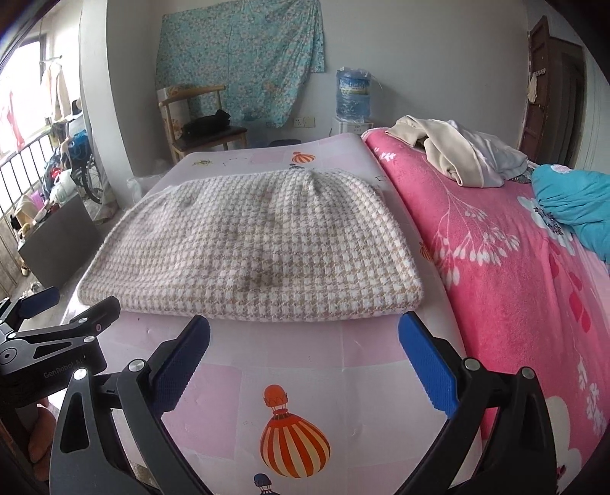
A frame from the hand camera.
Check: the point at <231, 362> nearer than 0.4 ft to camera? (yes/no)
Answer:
no
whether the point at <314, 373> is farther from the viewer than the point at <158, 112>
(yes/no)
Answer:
no
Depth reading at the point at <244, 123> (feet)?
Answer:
5.2 ft
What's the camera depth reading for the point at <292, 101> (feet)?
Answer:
5.0 ft
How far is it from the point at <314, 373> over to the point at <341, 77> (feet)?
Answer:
5.7 ft
